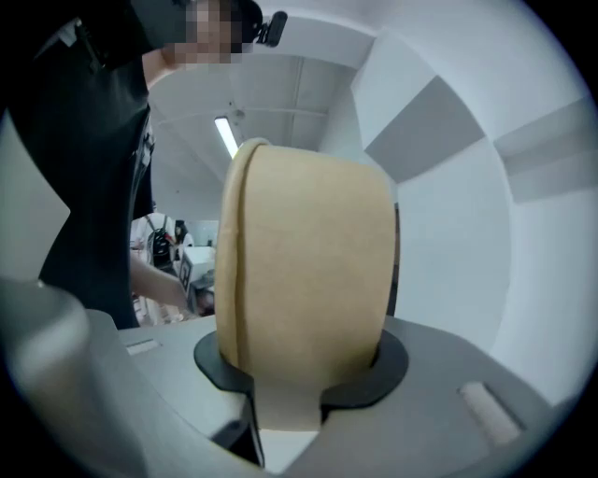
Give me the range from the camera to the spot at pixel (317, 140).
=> 2.218 metres
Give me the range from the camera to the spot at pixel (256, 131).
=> 2.151 metres
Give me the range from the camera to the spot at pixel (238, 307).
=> 0.053 metres
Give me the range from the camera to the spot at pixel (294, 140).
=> 2.343 metres
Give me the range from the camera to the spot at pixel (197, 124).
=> 1.801 metres
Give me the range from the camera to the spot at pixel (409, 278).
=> 0.463 metres
